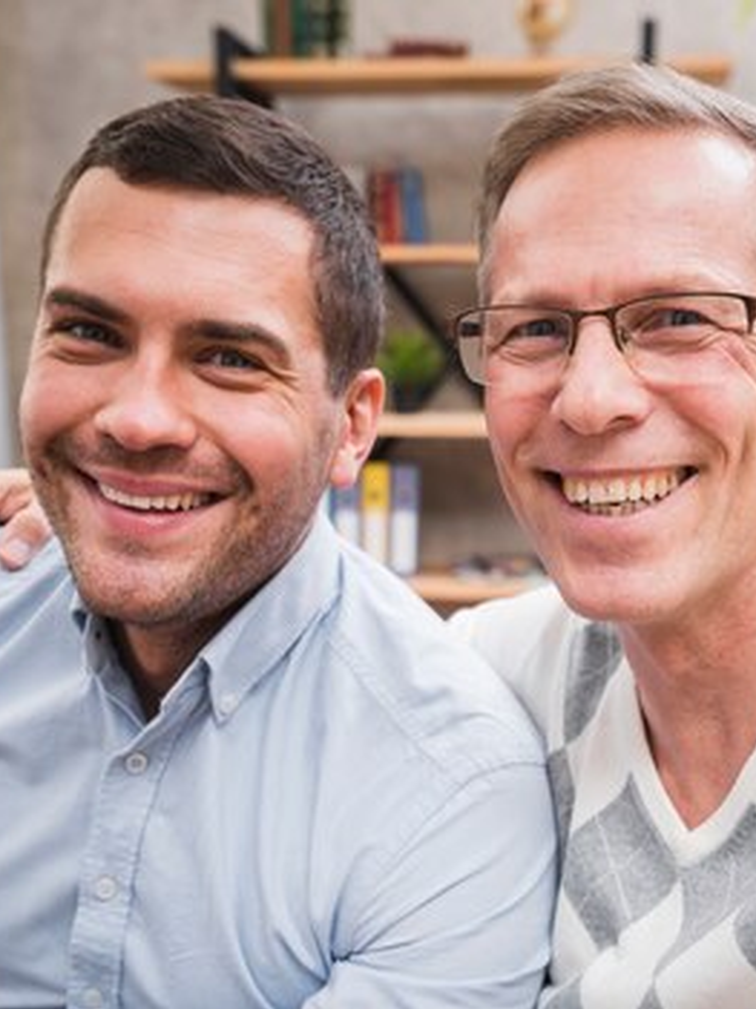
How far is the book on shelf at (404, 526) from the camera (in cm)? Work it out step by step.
Edge pixels: (406, 462), (402, 576)
Real size ≈ 29.3 cm
Size in the image = √((406 − 402)² + (576 − 462)²) = 114 px
Focal length ≈ 1340 px
Depth = focal length × real size ÷ size in the image = 1340 × 29.3 ÷ 114 = 344.4 cm
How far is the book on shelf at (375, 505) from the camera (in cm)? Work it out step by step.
Edge pixels: (381, 461), (378, 561)
Real size ≈ 25.7 cm
Size in the image = √((381 − 378)² + (561 − 461)²) = 100 px
Depth = focal length × real size ÷ size in the image = 1340 × 25.7 ÷ 100 = 344.4 cm
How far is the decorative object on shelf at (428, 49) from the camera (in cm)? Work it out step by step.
Edge pixels: (386, 48), (471, 50)
Real size ≈ 20.4 cm
Size in the image = √((471 − 386)² + (50 − 48)²) = 85 px
Depth = focal length × real size ÷ size in the image = 1340 × 20.4 ÷ 85 = 321.6 cm
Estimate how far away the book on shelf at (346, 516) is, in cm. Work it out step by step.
Edge pixels: (353, 481), (352, 544)
Real size ≈ 16.2 cm
Size in the image = √((353 − 352)² + (544 − 481)²) = 63 px
Depth = focal length × real size ÷ size in the image = 1340 × 16.2 ÷ 63 = 344.6 cm
